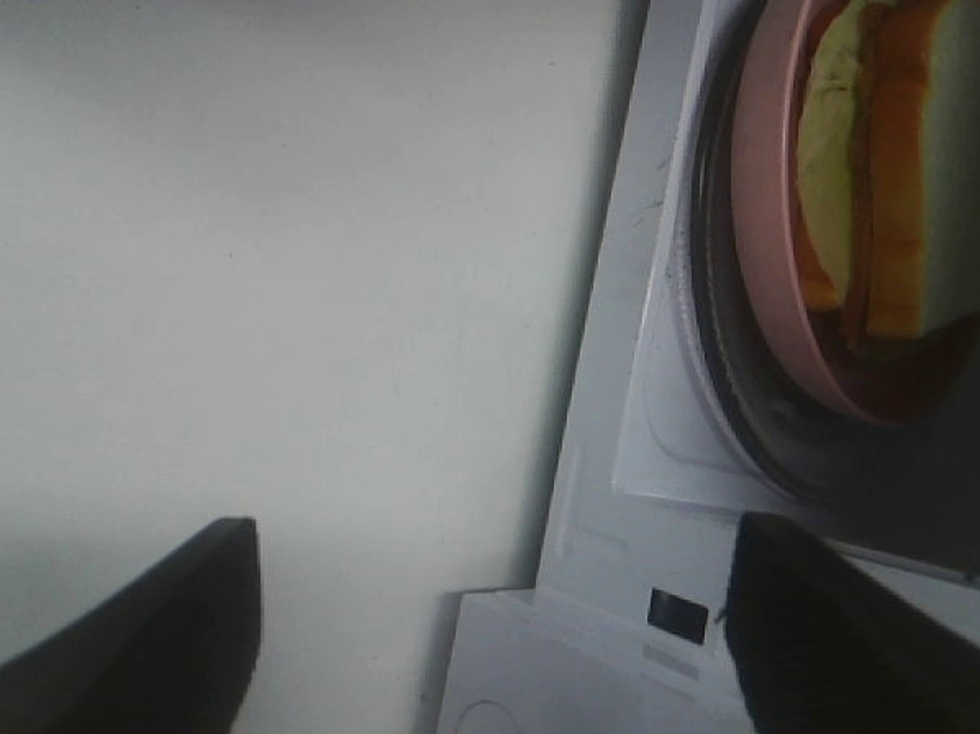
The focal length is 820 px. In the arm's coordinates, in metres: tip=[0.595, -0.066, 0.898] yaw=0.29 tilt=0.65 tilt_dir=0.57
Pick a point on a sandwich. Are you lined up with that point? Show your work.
Sandwich: at (890, 163)
Spot straight below the gripper: (169, 381)
Offset right in the picture ≈ 0.247 m
Offset up in the picture ≈ 0.069 m
Picture right, in the arm's axes = (cos(yaw), sin(yaw)) = (cos(0.29), sin(0.29)) = (0.958, 0.286)
Picture up, in the arm's axes = (-sin(yaw), cos(yaw)) = (-0.286, 0.958)
Move = offset right × picture right + offset up × picture up = 0.247 × (0.958, 0.286) + 0.069 × (-0.286, 0.958) = (0.217, 0.137) m
Goal = tip + move = (0.595, -0.066) + (0.217, 0.137) = (0.812, 0.071) m
Distance to move = √(0.217² + 0.137²) = 0.257 m
Lined up (within 0.02 m)? 0.257 ≥ 0.02, so no
